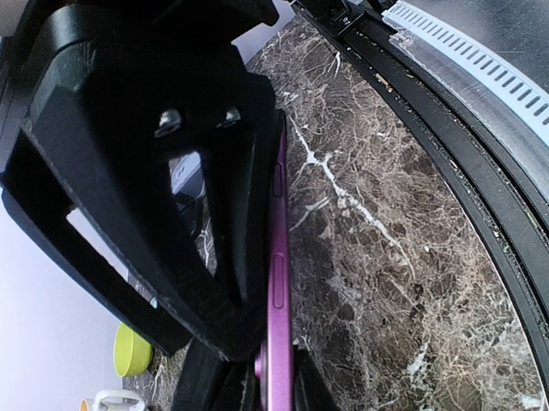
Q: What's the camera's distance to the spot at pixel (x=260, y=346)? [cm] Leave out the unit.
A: 7.9
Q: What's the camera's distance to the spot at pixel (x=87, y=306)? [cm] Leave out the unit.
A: 60.4
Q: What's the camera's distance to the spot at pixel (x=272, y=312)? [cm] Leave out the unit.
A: 8.1
